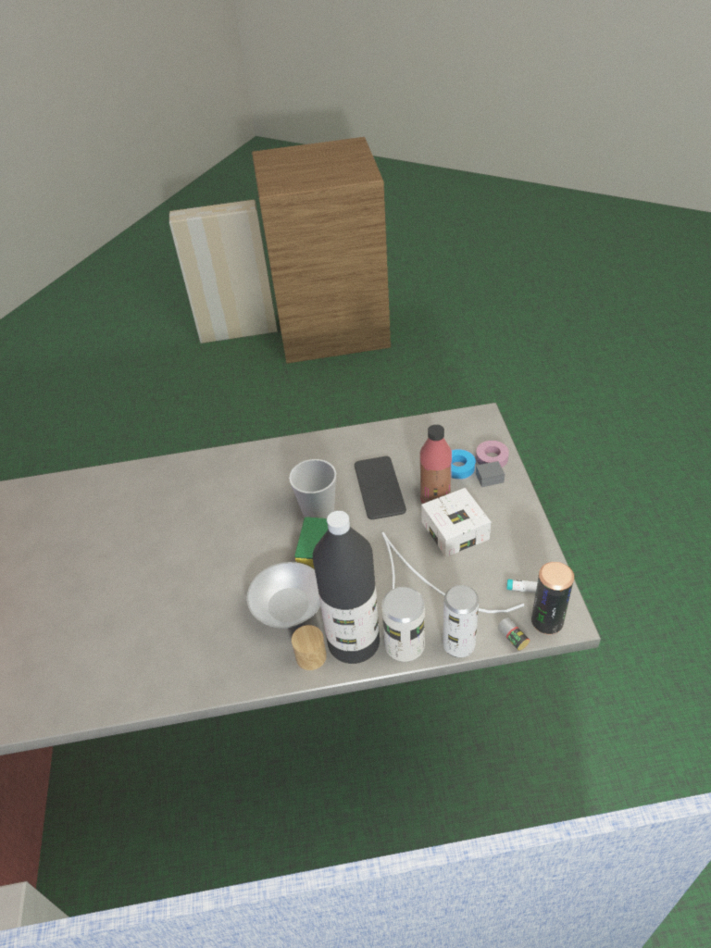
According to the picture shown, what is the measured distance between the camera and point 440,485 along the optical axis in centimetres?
142.6

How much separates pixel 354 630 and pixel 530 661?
3.331 ft

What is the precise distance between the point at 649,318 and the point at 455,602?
229.6 cm

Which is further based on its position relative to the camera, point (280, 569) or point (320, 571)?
point (280, 569)

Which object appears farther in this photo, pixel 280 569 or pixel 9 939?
pixel 280 569

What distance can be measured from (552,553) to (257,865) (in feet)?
3.296

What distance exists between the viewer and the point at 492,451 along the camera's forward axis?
5.142 feet

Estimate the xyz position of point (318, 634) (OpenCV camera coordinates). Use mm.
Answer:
(-59, 258, 1238)

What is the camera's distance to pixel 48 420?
9.434 ft

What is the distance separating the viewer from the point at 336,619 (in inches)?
46.09

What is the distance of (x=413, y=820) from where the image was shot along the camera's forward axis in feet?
5.868

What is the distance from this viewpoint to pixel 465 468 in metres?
1.518

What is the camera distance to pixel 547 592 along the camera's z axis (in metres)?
1.189

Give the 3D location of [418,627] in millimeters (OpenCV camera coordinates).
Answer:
(98, 237, 1192)

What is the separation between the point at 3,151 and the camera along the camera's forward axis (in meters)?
3.141

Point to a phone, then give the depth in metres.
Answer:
(380, 488), 1.512 metres

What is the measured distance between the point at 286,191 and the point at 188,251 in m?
0.511

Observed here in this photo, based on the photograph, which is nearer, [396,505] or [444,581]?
[444,581]
